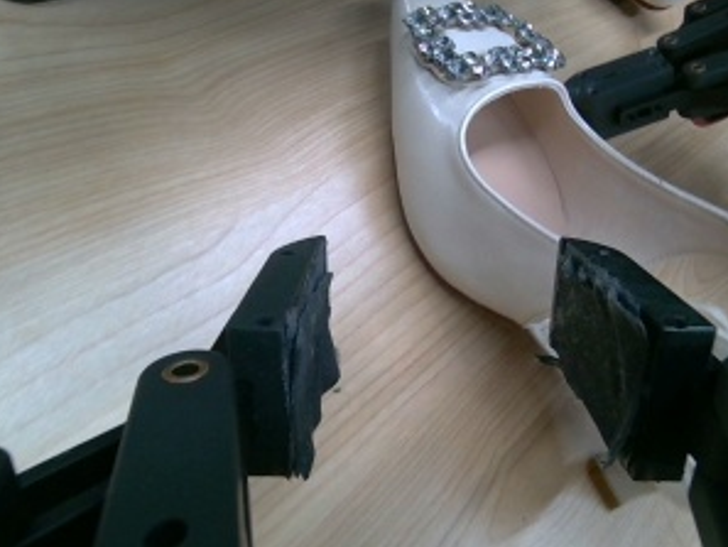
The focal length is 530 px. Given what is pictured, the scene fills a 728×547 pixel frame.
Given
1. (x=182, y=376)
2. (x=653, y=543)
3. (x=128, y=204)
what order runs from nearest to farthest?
(x=182, y=376) → (x=128, y=204) → (x=653, y=543)

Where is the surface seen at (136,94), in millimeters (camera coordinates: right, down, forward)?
(-75, -59, 178)

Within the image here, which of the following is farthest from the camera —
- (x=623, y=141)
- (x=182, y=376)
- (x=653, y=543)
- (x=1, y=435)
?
(x=623, y=141)

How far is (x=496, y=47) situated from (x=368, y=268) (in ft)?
0.302

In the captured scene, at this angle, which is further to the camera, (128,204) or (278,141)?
(278,141)

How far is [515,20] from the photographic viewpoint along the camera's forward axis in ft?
0.668

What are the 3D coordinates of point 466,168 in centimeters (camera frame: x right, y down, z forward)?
(3.3, -3.4, 17.0)

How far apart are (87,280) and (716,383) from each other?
0.494ft

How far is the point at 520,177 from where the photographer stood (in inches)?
8.63

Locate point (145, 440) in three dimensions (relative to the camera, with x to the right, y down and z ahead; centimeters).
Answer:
(-2.5, 1.9, 6.1)

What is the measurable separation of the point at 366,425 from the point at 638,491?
11.4cm

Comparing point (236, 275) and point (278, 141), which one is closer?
point (236, 275)

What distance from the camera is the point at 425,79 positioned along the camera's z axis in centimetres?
18.8

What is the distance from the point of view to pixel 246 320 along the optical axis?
0.079 metres

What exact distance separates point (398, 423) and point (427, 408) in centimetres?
1.2

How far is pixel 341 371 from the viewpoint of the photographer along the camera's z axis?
0.170 meters

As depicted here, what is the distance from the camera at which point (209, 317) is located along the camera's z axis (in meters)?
0.161

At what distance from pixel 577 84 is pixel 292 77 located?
11.0cm

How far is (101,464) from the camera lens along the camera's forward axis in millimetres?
71

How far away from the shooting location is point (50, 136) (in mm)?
163

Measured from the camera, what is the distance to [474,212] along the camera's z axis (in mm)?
172

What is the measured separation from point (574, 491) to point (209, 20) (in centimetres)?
21.8

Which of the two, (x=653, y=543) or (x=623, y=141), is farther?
(x=623, y=141)
